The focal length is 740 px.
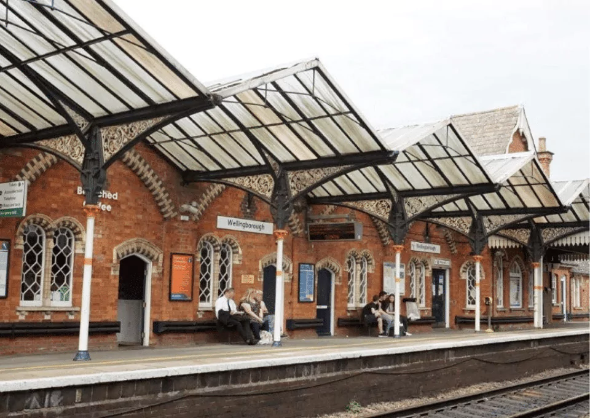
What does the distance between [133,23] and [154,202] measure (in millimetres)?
6785

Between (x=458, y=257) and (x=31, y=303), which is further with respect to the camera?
(x=458, y=257)

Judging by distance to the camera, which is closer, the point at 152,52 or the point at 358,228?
the point at 152,52

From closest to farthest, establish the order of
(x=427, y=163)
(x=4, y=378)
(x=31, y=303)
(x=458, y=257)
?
1. (x=4, y=378)
2. (x=31, y=303)
3. (x=427, y=163)
4. (x=458, y=257)

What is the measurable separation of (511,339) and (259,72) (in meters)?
8.76

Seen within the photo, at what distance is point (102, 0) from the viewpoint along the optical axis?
9719mm

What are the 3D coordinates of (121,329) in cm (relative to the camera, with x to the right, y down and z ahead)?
(-389, 269, 1662)

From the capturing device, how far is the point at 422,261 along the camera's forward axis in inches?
995

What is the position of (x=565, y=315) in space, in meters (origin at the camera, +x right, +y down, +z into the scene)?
(13.40, 5.28, 36.72)

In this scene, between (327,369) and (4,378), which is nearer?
(4,378)

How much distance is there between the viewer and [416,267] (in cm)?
2516

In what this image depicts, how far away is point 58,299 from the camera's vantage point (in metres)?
14.7

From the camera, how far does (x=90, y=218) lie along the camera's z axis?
12.3 m

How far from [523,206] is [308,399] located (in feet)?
40.5

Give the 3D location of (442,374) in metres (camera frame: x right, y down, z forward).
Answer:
(2.93, 3.27, 14.69)

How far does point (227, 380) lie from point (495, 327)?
19.1m

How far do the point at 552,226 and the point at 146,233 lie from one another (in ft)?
50.7

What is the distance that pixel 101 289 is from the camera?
1534 cm

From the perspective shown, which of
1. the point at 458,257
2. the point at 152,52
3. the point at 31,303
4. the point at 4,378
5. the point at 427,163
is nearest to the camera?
the point at 4,378

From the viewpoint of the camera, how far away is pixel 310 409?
11508mm

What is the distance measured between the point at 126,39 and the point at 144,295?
733cm

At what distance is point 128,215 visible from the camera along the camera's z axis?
15.9m

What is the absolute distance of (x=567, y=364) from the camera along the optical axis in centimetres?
2044
